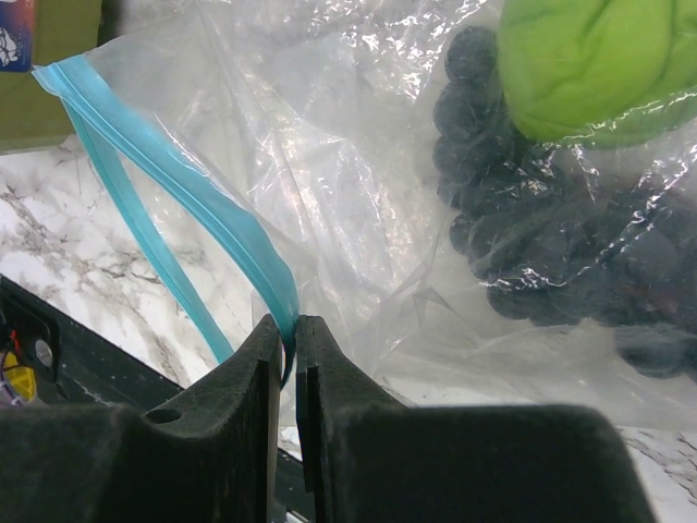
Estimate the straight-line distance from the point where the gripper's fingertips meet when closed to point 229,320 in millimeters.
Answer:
173

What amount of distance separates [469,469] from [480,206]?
0.586 ft

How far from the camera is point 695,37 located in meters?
0.14

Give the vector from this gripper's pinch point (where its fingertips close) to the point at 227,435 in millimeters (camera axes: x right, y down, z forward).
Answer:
(3, 2, -92)

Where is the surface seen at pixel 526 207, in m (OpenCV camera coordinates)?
(0.069, -0.021, 0.189)

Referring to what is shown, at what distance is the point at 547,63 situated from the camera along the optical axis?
0.15 meters

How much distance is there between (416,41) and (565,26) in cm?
7.4

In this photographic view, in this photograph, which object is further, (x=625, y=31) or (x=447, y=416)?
(x=625, y=31)

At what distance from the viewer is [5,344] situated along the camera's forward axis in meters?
0.47

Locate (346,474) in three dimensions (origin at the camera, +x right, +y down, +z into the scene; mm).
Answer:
(0, 15, 32)

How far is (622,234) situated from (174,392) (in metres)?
0.32

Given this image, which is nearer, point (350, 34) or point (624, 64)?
point (624, 64)

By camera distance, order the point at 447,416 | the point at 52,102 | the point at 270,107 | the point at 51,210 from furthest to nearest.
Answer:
the point at 51,210 → the point at 52,102 → the point at 270,107 → the point at 447,416

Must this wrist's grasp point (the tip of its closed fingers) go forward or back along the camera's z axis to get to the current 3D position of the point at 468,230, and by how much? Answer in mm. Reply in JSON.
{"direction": "forward", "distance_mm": 59}

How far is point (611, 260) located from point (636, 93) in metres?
0.06

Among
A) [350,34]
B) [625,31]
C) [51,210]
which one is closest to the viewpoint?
[625,31]

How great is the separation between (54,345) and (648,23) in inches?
19.60

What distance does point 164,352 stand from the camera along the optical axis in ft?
1.16

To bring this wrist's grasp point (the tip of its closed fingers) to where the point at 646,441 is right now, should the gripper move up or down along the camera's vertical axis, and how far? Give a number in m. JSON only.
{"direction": "down", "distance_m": 0.055}

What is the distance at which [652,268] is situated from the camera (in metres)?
0.17

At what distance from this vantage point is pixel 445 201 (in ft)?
0.70

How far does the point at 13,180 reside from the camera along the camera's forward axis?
1.348 ft

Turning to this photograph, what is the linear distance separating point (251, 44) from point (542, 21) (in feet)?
0.51

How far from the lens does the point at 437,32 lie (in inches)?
7.85

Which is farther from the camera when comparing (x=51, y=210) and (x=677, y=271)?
(x=51, y=210)

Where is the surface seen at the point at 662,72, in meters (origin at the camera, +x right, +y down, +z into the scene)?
(0.092, -0.056, 0.145)

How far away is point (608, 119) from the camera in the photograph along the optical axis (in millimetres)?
151
